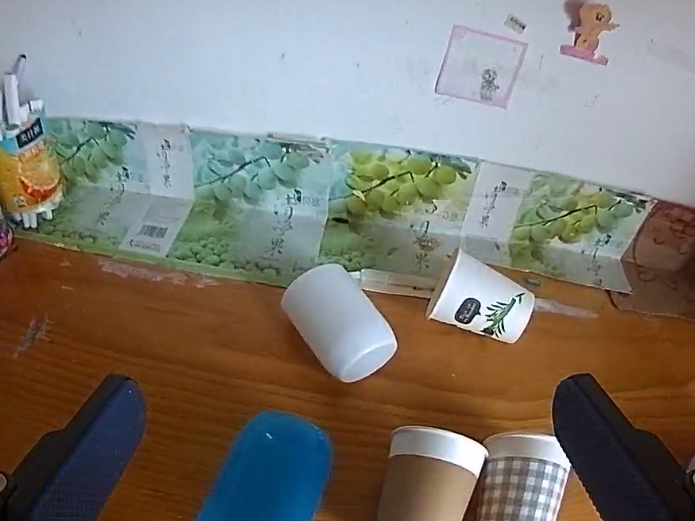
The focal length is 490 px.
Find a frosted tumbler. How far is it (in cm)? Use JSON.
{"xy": [327, 307], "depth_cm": 39.3}
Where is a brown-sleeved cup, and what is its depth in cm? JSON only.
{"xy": [432, 468], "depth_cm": 28.5}
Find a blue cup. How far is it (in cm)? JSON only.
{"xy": [256, 515], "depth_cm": 25.7}
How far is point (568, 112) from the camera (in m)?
0.43
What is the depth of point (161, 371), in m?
0.39
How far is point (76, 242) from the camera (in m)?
0.48
